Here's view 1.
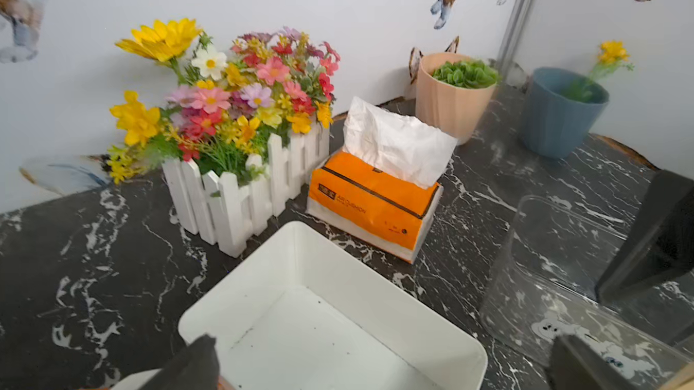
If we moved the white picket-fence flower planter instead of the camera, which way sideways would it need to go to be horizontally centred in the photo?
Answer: right
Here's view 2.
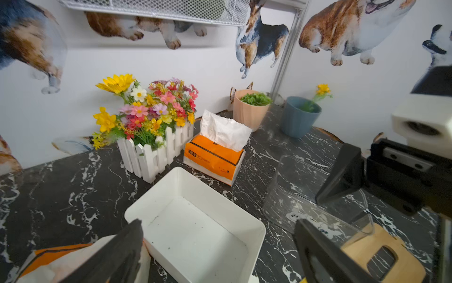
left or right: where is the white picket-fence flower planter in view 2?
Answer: left
